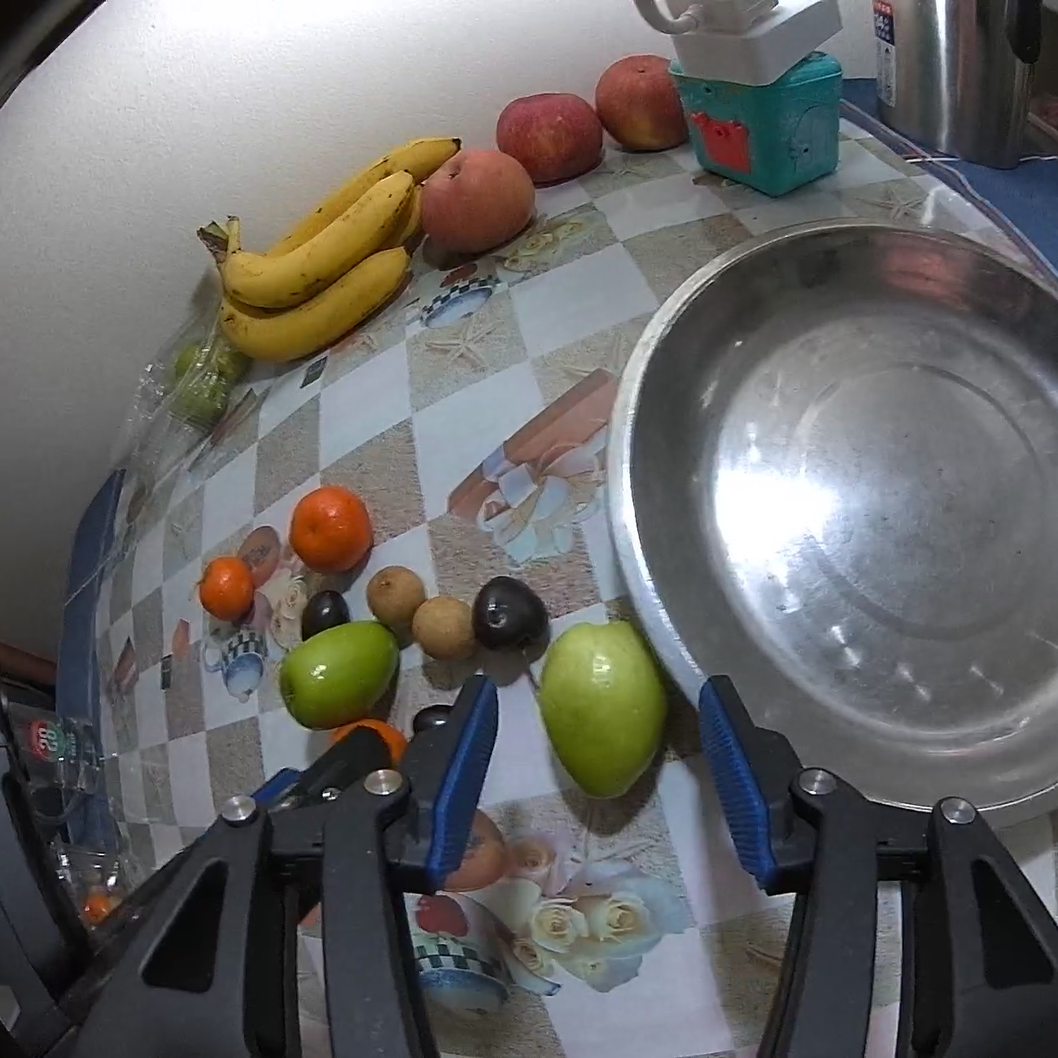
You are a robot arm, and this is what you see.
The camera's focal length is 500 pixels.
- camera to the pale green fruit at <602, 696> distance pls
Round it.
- The camera is 0.14 m from the pale green fruit at <602, 696>.
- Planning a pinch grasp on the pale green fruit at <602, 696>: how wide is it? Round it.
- 0.04 m wide.
